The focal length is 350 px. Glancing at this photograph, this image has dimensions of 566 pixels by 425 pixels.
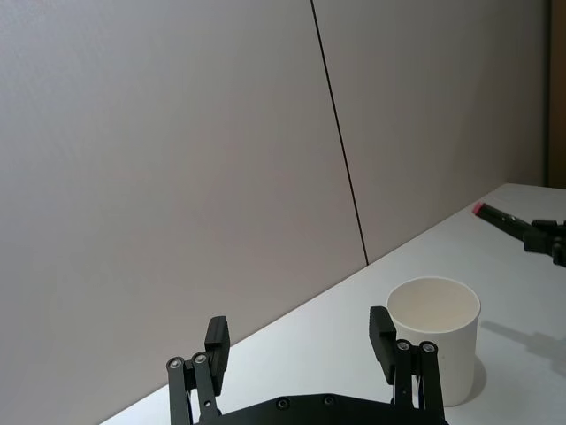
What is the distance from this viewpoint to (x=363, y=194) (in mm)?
607

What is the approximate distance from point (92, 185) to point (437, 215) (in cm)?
61.7

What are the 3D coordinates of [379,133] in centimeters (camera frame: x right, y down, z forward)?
(16.3, -12.8, 59.7)

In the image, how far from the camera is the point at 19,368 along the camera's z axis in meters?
0.409

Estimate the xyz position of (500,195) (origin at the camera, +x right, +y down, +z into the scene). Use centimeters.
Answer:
(47.0, -2.7, 75.0)

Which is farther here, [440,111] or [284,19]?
[440,111]

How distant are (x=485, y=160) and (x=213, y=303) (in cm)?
63.5

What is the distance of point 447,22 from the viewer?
618mm

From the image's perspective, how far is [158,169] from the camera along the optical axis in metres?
0.442

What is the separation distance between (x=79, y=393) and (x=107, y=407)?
0.044 meters

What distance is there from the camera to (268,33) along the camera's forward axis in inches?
18.67

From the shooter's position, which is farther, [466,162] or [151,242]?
[466,162]

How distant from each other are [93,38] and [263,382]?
454 mm

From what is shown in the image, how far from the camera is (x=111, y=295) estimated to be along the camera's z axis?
17.44 inches

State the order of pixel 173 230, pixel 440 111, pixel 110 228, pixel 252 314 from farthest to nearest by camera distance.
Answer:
pixel 440 111 → pixel 252 314 → pixel 173 230 → pixel 110 228

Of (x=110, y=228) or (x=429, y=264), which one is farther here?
(x=429, y=264)

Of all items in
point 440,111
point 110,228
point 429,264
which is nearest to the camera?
point 110,228

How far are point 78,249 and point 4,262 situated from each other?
0.071 meters

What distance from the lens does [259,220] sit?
20.56 inches

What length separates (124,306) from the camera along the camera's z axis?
45.3cm

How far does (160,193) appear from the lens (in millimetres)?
448

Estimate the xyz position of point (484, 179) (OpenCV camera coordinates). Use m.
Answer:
(0.436, -0.062, 0.756)

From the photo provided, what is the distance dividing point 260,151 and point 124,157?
0.180m
